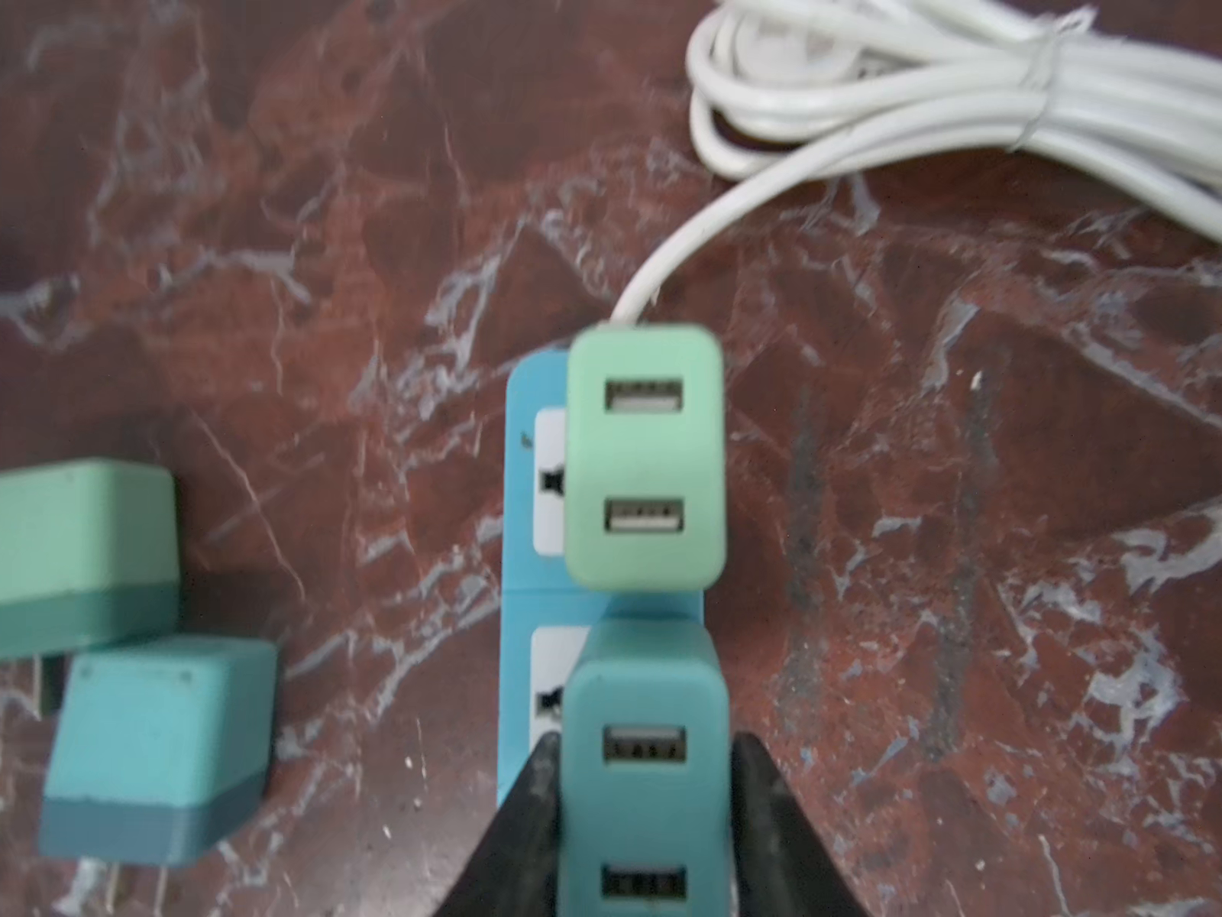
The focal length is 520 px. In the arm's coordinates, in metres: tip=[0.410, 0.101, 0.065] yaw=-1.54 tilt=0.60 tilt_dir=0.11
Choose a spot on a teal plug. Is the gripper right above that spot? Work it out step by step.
Teal plug: pixel (647, 818)
Going straight down, the gripper lands at: (635, 757)
Offset right in the image: about 0.003 m
Offset up in the image: about -0.001 m
Image right, in the arm's axes = (cos(yaw), sin(yaw)) = (cos(-1.54), sin(-1.54)) = (0.031, -1.000)
Image up, in the arm's axes = (-sin(yaw), cos(yaw)) = (1.000, 0.031)
Move = offset right * image right + offset up * image up = 0.003 * (0.031, -1.000) + (-0.001) * (1.000, 0.031) = (-0.001, -0.003) m
Target = tip + move = (0.410, 0.101) + (-0.001, -0.003) = (0.409, 0.098) m
Distance to move = sqrt((-0.001)^2 + (-0.003)^2) = 0.003 m
Lined up (within 0.02 m)? 0.003 < 0.02, so yes
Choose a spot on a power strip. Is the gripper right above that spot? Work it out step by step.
Power strip: pixel (532, 594)
Going straight down, the gripper lands at: (635, 757)
Offset right in the image: about -0.024 m
Offset up in the image: about 0.026 m
Image right, in the arm's axes = (cos(yaw), sin(yaw)) = (cos(-1.54), sin(-1.54)) = (0.031, -1.000)
Image up, in the arm's axes = (-sin(yaw), cos(yaw)) = (1.000, 0.031)
Move = offset right * image right + offset up * image up = -0.024 * (0.031, -1.000) + 0.026 * (1.000, 0.031) = (0.025, 0.025) m
Target = tip + move = (0.410, 0.101) + (0.025, 0.025) = (0.435, 0.126) m
Distance to move = sqrt(0.025^2 + 0.025^2) = 0.035 m
Lined up (within 0.02 m)? 0.035 >= 0.02, so no
